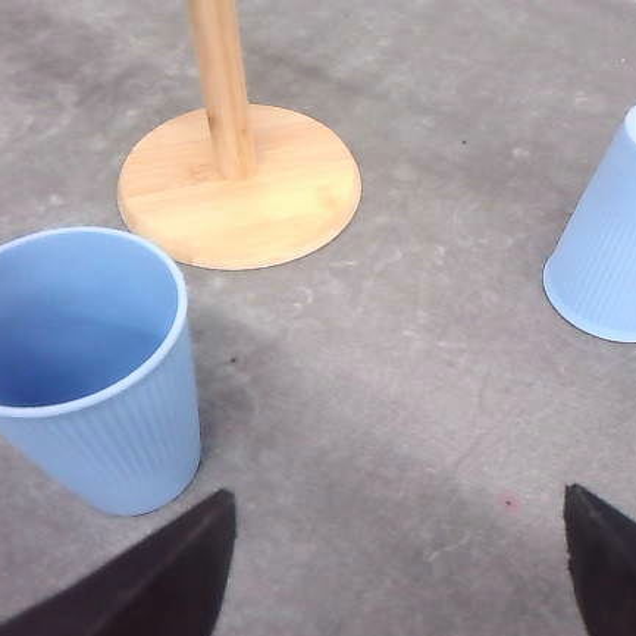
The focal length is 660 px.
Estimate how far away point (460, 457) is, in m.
0.32
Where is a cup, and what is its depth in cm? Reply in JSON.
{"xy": [66, 369], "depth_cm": 28.6}
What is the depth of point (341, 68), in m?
0.53
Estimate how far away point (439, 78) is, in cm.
52.5
